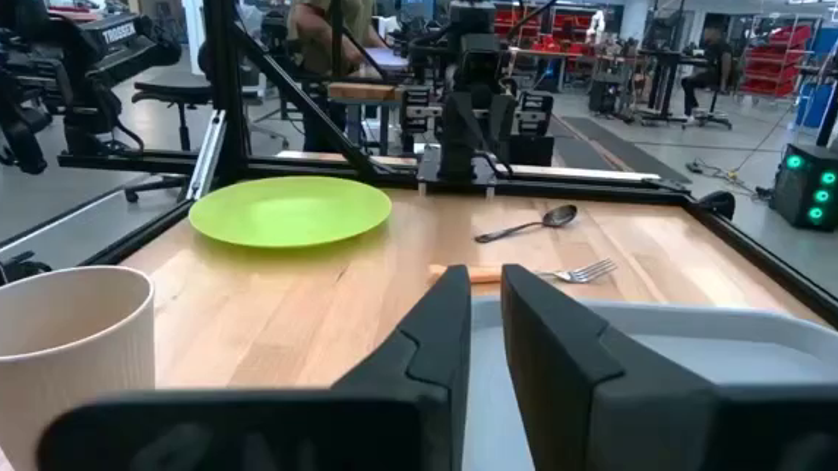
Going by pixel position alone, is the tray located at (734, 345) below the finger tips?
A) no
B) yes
B)
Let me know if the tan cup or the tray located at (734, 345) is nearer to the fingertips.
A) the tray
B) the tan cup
B)
